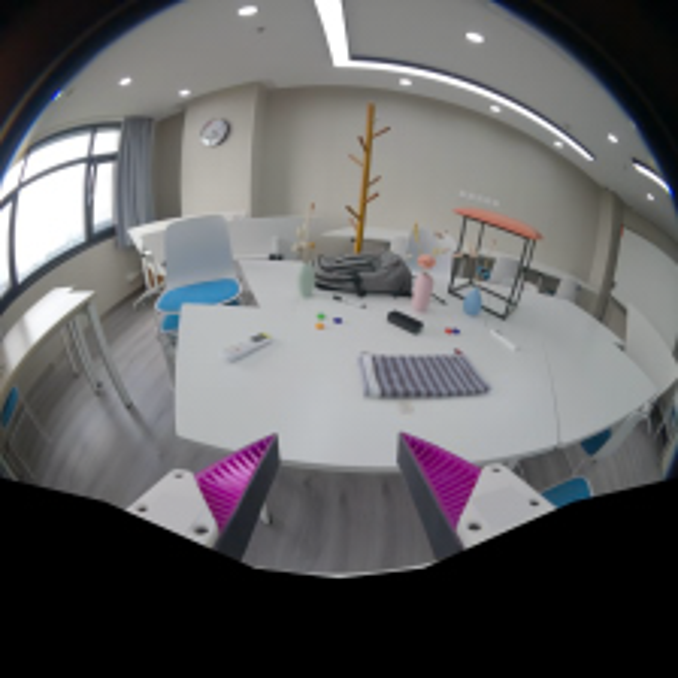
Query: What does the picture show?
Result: A gripper with magenta-lined fingers faces a white table holding a striped cloth, a grey bag, vases and small items in a bright meeting room.
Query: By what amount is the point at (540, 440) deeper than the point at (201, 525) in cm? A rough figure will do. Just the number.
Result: 42
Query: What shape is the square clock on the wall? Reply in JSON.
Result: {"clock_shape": "round", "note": "the wall clock is not square"}
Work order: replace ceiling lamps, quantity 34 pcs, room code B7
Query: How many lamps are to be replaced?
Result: 34 pcs
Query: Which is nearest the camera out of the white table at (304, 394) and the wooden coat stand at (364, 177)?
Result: white table
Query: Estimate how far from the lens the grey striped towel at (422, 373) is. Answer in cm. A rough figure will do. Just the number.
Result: 70
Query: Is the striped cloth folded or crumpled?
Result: Folded and lying flat
